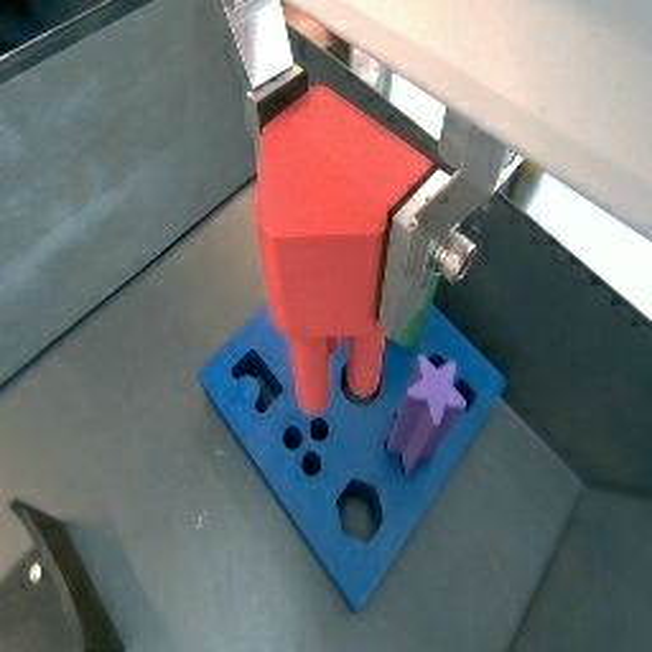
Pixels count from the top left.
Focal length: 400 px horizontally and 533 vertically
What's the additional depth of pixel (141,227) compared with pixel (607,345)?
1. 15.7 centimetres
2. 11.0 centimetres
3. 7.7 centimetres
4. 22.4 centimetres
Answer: 1
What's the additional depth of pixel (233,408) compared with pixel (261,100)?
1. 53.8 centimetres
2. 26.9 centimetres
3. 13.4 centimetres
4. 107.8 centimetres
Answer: 2
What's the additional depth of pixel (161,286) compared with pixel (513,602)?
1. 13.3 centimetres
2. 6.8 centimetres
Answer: 1
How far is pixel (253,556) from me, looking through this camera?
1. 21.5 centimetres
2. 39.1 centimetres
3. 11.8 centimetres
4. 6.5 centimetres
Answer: 2
